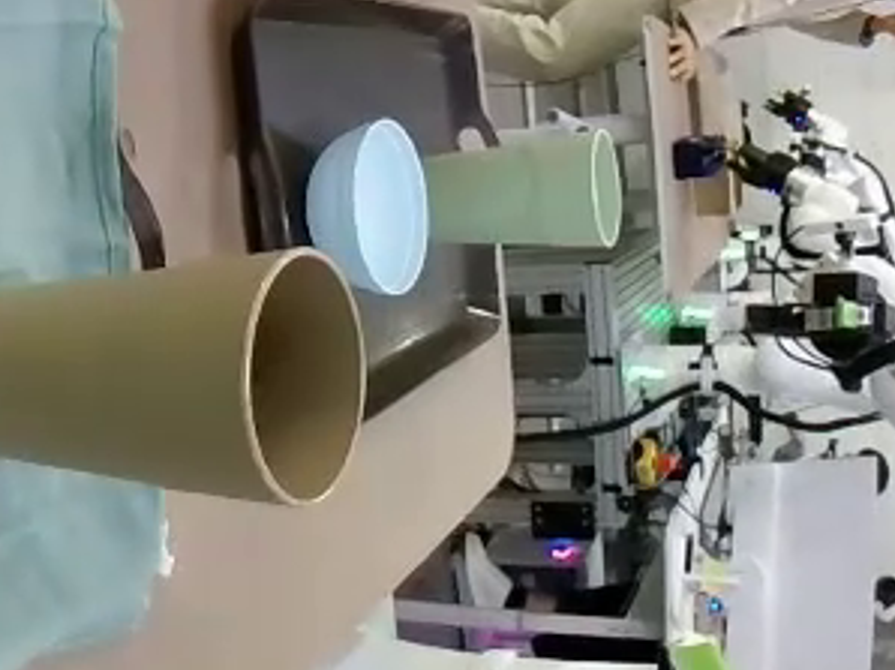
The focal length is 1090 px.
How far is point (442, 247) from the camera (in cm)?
91.4
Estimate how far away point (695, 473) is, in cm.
223.9
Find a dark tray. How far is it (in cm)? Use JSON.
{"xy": [322, 61], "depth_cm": 74.6}
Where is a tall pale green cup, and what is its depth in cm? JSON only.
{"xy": [551, 184], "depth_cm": 75.6}
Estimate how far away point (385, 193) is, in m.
0.710
